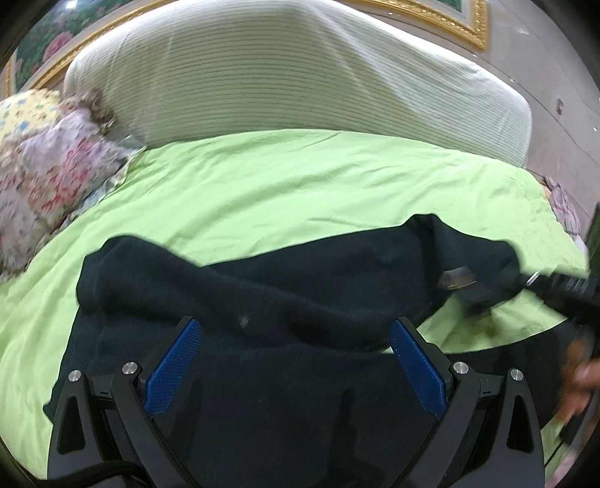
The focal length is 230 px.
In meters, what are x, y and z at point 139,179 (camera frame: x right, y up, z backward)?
(-0.315, 0.147, -0.379)

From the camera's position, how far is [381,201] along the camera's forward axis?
36.8 cm

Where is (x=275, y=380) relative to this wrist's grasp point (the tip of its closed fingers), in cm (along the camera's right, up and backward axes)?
(-1.4, -6.4, -3.0)

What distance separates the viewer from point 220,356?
17.4cm

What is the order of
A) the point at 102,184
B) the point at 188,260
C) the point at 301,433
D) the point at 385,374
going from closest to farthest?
the point at 301,433
the point at 385,374
the point at 188,260
the point at 102,184

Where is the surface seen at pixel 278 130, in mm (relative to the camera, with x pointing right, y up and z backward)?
(-36, 260, -447)

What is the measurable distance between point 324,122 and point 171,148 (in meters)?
0.343

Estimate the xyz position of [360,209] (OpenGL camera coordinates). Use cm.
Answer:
(10.3, 6.7, -34.9)

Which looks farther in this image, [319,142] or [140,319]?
[319,142]

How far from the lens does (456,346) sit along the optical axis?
206 millimetres

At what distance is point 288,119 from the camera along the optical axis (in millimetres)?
446

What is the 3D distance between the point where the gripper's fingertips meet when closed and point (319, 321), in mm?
58

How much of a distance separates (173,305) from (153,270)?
0.149 feet

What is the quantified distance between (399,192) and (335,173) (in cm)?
12.4

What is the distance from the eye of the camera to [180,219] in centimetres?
31.7

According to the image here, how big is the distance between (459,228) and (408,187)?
0.129m

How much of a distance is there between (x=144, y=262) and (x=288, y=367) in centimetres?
17.7

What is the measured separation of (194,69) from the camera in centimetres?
33.6

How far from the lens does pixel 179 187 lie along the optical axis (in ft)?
1.199

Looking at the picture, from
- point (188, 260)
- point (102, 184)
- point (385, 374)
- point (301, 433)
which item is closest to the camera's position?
point (301, 433)

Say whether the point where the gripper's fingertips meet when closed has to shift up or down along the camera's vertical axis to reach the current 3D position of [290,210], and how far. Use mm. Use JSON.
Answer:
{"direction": "up", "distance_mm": 95}

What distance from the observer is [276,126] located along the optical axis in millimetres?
455

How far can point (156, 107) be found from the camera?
385 mm

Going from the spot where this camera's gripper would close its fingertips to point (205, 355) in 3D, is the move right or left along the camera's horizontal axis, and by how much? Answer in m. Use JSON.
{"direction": "left", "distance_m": 0.076}

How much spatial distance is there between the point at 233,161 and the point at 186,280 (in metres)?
0.280

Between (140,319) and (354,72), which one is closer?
(140,319)

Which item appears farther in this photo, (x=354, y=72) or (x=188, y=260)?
(x=354, y=72)
